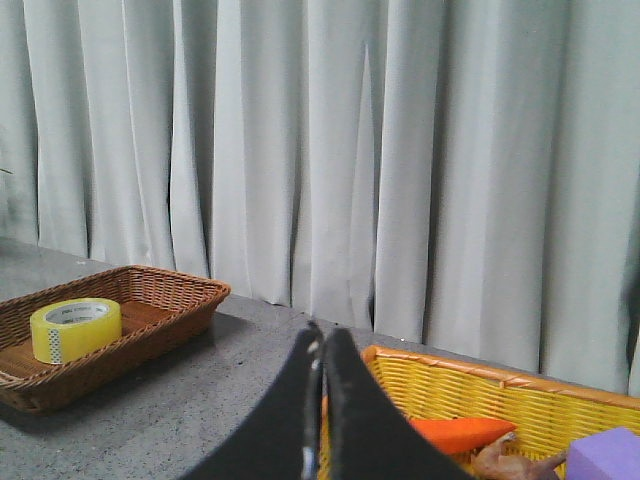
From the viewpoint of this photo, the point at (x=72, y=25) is 39 in away.
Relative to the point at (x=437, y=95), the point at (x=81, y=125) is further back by 15 in.
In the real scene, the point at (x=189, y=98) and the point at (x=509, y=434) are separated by 28 in, point to point.
